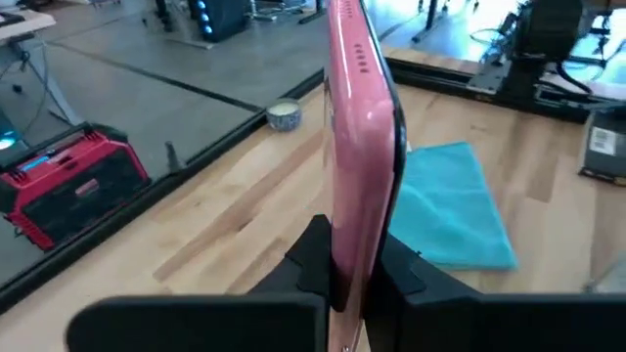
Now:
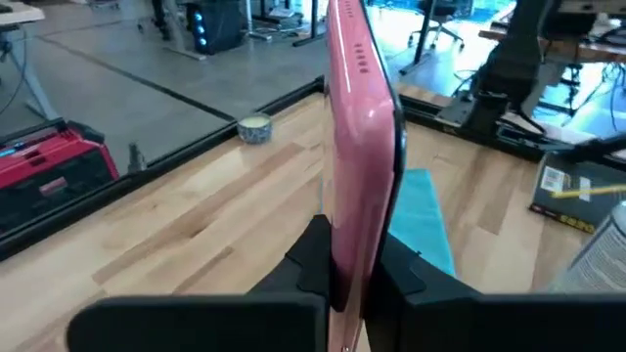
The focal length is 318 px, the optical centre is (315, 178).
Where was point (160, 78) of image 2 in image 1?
[171, 71]
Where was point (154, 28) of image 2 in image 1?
[157, 21]
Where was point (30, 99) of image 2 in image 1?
[52, 105]
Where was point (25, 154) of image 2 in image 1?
[59, 159]
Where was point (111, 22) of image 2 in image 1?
[116, 19]
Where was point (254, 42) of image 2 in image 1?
[260, 24]
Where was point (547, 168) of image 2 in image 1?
[595, 129]
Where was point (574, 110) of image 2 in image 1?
[606, 61]
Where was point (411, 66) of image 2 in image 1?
[423, 33]
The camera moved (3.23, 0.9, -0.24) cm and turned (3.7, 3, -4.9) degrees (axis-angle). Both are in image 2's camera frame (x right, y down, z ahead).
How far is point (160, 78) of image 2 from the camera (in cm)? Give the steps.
In image 1: (171, 71)
Lens distortion: small
Without the rotation = (171, 71) rotated by (-3.7, -3, 4.9) degrees = (163, 79)
Disparity in x = 163 - 160 = 3 px, too small to triangulate
Depth: about 306.7 cm
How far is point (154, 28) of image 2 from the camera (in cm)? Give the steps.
In image 1: (157, 21)
Lens distortion: small
Without the rotation = (157, 21) rotated by (-3.7, -3, 4.9) degrees = (154, 29)
Disparity in y = 29 - 28 = 1 px, too small to triangulate
Depth: about 445.6 cm
